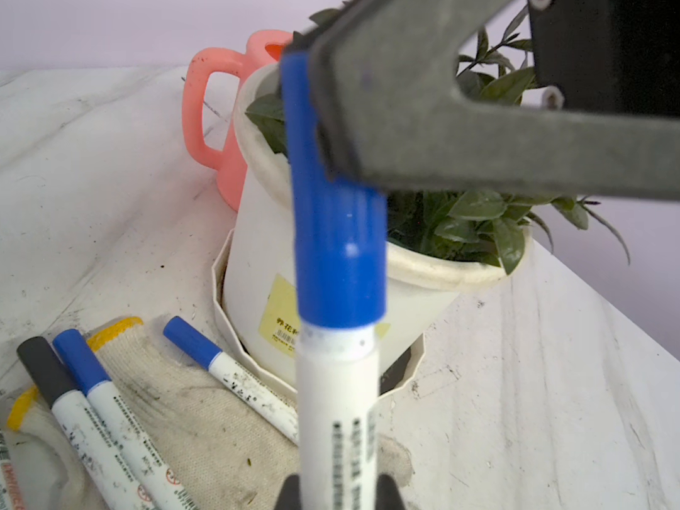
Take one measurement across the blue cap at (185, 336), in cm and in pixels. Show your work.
Actual span ≈ 3.4 cm
Edges: (168, 322), (213, 359)
Apparent span = √((213 − 168)² + (359 − 322)²) = 58 px
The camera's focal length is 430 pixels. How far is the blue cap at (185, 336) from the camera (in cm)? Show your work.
Distance from the camera = focal length × actual span ÷ apparent span = 430 × 3.4 ÷ 58 = 25.2 cm
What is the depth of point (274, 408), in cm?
24.1
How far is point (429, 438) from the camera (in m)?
0.290
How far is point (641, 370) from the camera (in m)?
0.447
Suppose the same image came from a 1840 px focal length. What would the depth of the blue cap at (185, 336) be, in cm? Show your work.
Distance from the camera = focal length × actual span ÷ apparent span = 1840 × 3.4 ÷ 58 = 107.9 cm
